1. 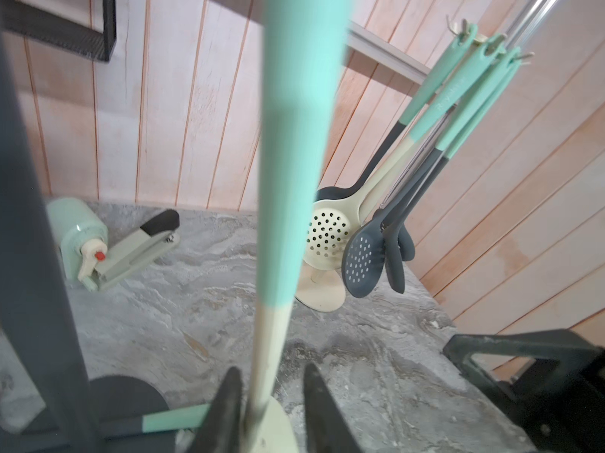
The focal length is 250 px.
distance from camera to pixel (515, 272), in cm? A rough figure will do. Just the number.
61
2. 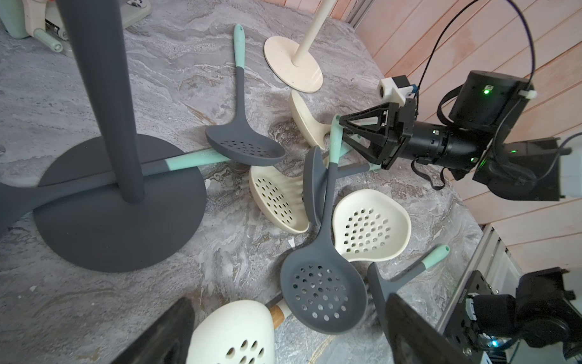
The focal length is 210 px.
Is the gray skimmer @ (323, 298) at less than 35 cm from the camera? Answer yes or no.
Yes
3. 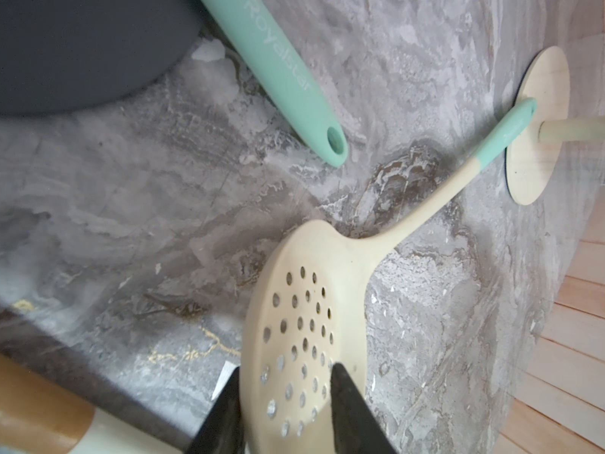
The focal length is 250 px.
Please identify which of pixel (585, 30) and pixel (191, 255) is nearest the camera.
pixel (191, 255)
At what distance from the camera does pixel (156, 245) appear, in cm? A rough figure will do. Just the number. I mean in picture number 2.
21
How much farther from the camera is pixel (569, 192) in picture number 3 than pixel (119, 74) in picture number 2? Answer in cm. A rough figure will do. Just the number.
27
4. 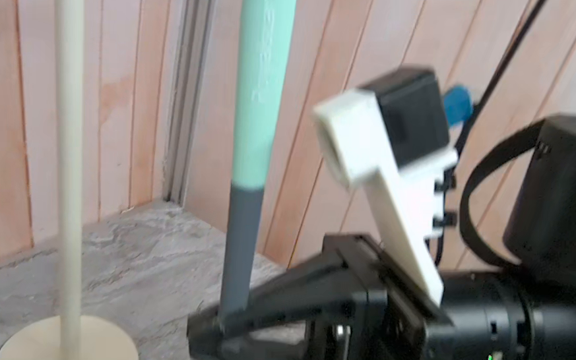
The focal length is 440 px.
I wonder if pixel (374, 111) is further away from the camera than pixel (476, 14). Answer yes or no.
No
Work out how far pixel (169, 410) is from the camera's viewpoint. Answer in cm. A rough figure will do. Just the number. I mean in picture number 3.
11
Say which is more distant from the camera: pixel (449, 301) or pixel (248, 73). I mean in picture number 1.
pixel (449, 301)
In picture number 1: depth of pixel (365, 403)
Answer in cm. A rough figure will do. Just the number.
38
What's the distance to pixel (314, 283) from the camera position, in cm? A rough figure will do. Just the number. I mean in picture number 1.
50
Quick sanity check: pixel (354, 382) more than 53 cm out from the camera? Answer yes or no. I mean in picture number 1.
No
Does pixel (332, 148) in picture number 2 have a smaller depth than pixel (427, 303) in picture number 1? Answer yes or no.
Yes
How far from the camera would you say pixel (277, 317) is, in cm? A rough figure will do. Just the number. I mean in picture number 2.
22
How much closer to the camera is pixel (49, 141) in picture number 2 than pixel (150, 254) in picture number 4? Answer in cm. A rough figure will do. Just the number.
44
